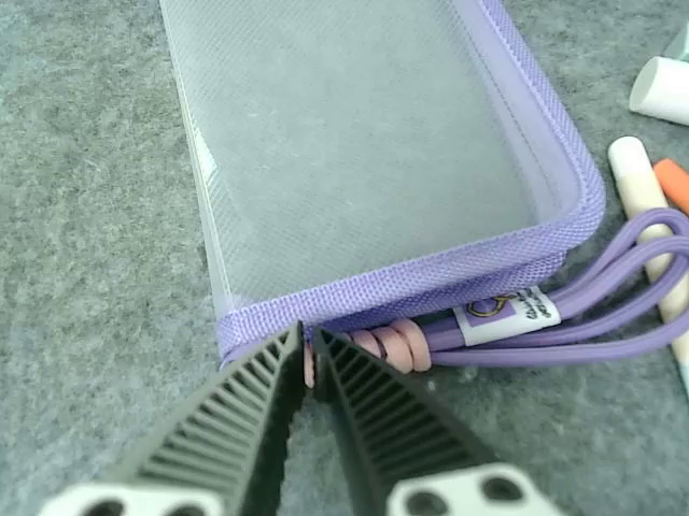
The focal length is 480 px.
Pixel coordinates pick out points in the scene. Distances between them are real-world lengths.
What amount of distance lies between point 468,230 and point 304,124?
0.075m

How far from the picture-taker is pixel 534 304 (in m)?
0.148

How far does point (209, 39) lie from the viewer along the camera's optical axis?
0.672 ft

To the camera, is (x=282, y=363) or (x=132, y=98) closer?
(x=282, y=363)

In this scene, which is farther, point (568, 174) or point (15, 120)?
point (15, 120)

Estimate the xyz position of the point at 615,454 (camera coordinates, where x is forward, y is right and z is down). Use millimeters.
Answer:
(146, 82, 59)

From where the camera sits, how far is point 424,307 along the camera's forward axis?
148mm

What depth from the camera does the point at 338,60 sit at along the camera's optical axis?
0.654ft

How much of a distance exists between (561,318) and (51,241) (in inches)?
6.87

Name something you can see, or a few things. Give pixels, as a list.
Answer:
- purple cord [603, 290]

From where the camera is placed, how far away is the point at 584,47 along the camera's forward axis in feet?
0.653

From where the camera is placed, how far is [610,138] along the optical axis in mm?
185

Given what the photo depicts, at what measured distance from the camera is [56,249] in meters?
0.173

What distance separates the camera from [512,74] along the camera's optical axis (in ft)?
0.598

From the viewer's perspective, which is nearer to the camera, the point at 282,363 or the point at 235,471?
the point at 235,471

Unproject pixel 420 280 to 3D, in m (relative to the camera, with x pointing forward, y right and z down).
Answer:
(0.139, 0.022, 0.006)

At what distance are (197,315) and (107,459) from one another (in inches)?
1.99

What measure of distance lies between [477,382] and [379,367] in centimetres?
5.9
